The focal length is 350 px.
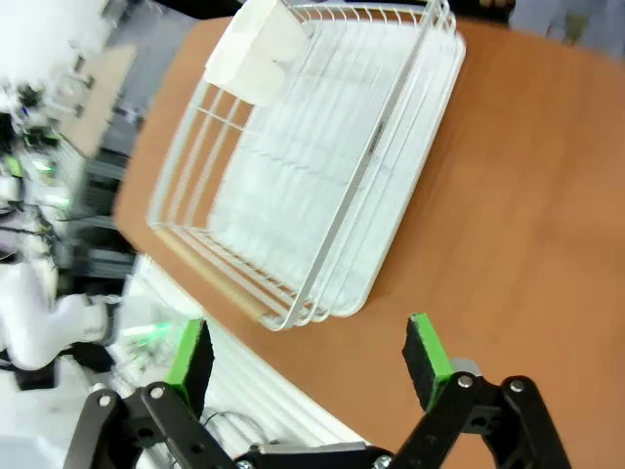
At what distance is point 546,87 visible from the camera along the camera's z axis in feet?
1.124

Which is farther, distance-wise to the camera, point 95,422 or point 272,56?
point 272,56

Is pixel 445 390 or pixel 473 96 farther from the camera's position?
pixel 473 96

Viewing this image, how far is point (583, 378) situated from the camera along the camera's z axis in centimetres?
27.9

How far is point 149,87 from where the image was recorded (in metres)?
2.687

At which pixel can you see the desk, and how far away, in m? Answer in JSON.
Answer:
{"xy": [527, 195], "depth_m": 0.349}

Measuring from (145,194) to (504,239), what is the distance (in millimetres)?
781

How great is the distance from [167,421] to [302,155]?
0.485 metres

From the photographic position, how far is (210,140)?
691 mm

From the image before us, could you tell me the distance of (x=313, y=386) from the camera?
472 millimetres

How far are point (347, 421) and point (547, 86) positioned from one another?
1.671 ft

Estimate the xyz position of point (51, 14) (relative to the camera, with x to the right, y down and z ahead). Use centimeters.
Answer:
(-288.9, -250.5, 249.9)

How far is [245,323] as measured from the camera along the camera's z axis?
562 millimetres

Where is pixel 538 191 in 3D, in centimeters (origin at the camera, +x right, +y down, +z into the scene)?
(25.6, -5.6, 34.2)

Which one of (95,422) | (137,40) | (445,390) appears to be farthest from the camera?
(137,40)

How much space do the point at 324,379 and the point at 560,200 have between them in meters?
0.377

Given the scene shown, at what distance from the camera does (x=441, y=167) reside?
41.4 centimetres

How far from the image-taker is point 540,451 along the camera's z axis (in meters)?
0.076
